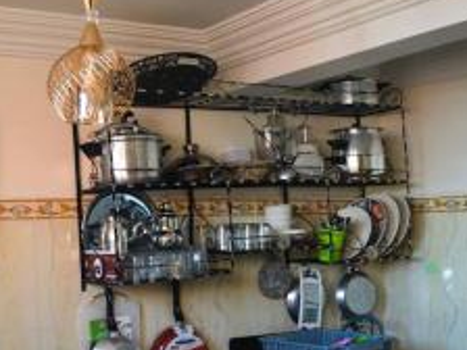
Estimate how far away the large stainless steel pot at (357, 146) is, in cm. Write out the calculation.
Edge pixels: (330, 149), (385, 149)
Real size ≈ 21.9 cm
Apparent size = 385 - 330 = 55 px
Focal length ≈ 750 px
Distance from the camera = focal length · real size / apparent size = 750 · 21.9 / 55 = 298.6 cm
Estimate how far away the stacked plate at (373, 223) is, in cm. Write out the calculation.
Edge pixels: (335, 215), (411, 215)
Real size ≈ 31.0 cm
Apparent size = 411 - 335 = 76 px
Distance from the camera = focal length · real size / apparent size = 750 · 31.0 / 76 = 305.9 cm
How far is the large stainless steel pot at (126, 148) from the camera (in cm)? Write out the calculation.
Edge pixels: (130, 111), (130, 185)
Real size ≈ 23.8 cm
Apparent size = 185 - 111 = 74 px
Distance from the camera = focal length · real size / apparent size = 750 · 23.8 / 74 = 241.2 cm
